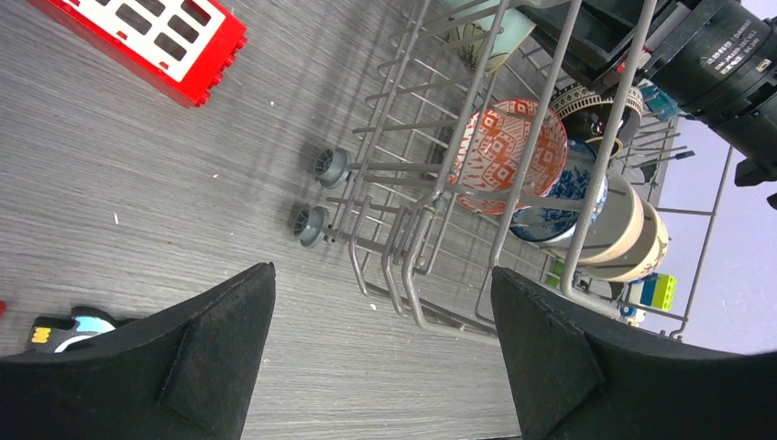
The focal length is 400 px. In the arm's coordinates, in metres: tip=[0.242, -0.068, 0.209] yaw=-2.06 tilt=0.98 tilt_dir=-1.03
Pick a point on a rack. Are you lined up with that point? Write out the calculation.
Rack: at (421, 220)
Going straight down, the gripper lands at: (226, 229)
Error right in the picture: about 0.056 m
Error up in the picture: about 0.014 m
Picture right, in the arm's axes = (cos(yaw), sin(yaw)) = (cos(-2.06), sin(-2.06)) = (-0.470, -0.883)
Picture up, in the arm's axes = (-sin(yaw), cos(yaw)) = (0.883, -0.470)
Move = error right * picture right + error up * picture up = 0.056 * (-0.470, -0.883) + 0.014 * (0.883, -0.470) = (-0.014, -0.056) m
New position = tip + move = (0.242, -0.068) + (-0.014, -0.056) = (0.228, -0.124) m
Distance to move = sqrt((-0.014)^2 + (-0.056)^2) = 0.058 m
Lined up (within 0.02 m)? 0.058 >= 0.02, so no
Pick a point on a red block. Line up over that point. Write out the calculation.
Red block: at (173, 38)
Going straight down, the gripper lands at: (226, 229)
Error right in the picture: about -0.039 m
Error up in the picture: about 0.123 m
Picture right, in the arm's axes = (cos(yaw), sin(yaw)) = (cos(-2.06), sin(-2.06)) = (-0.470, -0.883)
Picture up, in the arm's axes = (-sin(yaw), cos(yaw)) = (0.883, -0.470)
Move = error right * picture right + error up * picture up = -0.039 * (-0.470, -0.883) + 0.123 * (0.883, -0.470) = (0.127, -0.023) m
New position = tip + move = (0.242, -0.068) + (0.127, -0.023) = (0.369, -0.091) m
Distance to move = sqrt(0.127^2 + (-0.023)^2) = 0.129 m
Lined up already (within 0.02 m)? 0.129 >= 0.02, so no
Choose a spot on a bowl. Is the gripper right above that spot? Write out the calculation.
Bowl: at (495, 142)
Going straight down, the gripper lands at: (226, 229)
Error right in the picture: about 0.258 m
Error up in the picture: about 0.081 m
Picture right, in the arm's axes = (cos(yaw), sin(yaw)) = (cos(-2.06), sin(-2.06)) = (-0.470, -0.883)
Picture up, in the arm's axes = (-sin(yaw), cos(yaw)) = (0.883, -0.470)
Move = error right * picture right + error up * picture up = 0.258 * (-0.470, -0.883) + 0.081 * (0.883, -0.470) = (-0.050, -0.266) m
New position = tip + move = (0.242, -0.068) + (-0.050, -0.266) = (0.192, -0.334) m
Distance to move = sqrt((-0.050)^2 + (-0.266)^2) = 0.271 m
Lined up (within 0.02 m)? 0.271 >= 0.02, so no
